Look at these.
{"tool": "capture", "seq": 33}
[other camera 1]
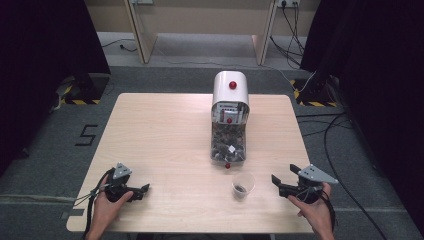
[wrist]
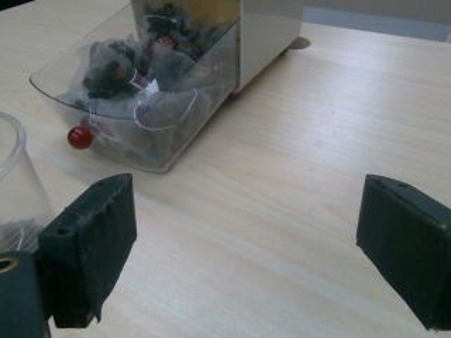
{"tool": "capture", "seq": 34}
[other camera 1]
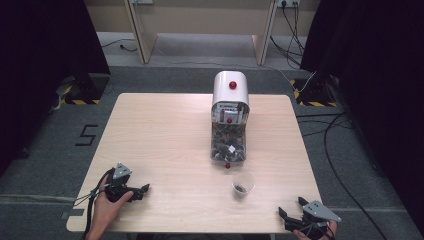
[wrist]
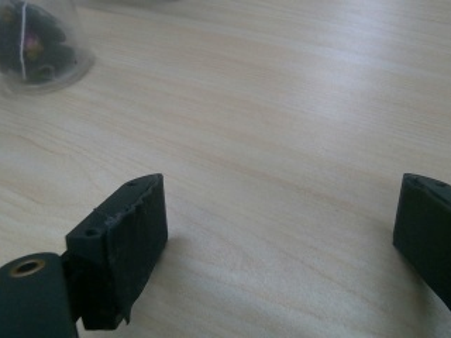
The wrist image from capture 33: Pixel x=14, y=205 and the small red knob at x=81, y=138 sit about 10.4cm from each other.
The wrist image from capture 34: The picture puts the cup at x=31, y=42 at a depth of 15.1cm.
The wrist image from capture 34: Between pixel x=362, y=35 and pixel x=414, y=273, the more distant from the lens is pixel x=362, y=35.
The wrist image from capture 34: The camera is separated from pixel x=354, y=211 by 10.6cm.
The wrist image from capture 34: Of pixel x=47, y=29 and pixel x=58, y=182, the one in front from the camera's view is pixel x=58, y=182.
